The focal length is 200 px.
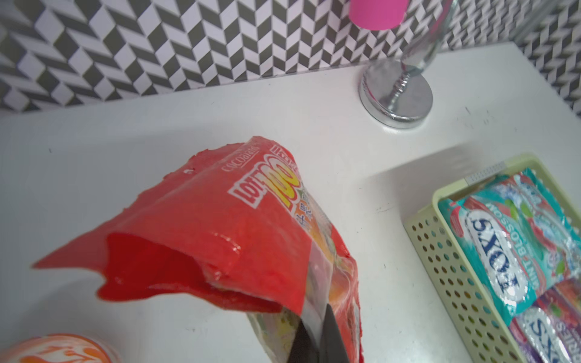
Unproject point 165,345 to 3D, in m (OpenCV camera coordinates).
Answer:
(-0.154, 0.154, 0.220)

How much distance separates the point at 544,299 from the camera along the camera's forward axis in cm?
24.6

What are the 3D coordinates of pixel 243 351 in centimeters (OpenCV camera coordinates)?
(-7.2, 16.7, 23.1)

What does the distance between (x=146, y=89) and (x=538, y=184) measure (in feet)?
1.99

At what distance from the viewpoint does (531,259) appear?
0.25m

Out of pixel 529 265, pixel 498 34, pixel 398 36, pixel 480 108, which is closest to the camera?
pixel 529 265

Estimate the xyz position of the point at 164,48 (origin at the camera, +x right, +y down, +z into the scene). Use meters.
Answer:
(-0.203, -0.193, 0.289)

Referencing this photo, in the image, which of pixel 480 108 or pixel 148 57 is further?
pixel 480 108

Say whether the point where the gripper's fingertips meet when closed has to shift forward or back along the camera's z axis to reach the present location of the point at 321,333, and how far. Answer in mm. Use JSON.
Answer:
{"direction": "back", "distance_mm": 31}

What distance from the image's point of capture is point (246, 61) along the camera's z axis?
343 millimetres

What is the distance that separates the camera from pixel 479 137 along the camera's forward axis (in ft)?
1.37

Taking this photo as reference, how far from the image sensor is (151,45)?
11.03 inches

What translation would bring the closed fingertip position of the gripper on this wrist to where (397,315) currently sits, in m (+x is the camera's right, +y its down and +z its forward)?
(0.120, 0.101, 0.176)

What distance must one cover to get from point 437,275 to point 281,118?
1.071 ft

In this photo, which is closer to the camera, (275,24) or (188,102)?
(275,24)

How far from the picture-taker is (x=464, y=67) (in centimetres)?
49.5

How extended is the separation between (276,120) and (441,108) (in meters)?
0.35

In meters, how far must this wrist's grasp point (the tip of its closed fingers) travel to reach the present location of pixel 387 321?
0.23

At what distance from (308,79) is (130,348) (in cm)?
45.2

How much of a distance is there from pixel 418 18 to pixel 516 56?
0.40m

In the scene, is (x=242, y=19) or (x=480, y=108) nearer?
(x=242, y=19)

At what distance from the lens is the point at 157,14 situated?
256 mm

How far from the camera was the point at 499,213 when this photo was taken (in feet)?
0.85

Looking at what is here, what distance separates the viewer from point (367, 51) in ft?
1.35

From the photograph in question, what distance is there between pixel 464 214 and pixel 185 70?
44.4cm

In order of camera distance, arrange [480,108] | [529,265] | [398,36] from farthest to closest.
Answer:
[480,108], [398,36], [529,265]

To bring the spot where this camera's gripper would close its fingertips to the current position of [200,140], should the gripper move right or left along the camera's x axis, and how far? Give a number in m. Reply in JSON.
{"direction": "left", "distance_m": 0.167}
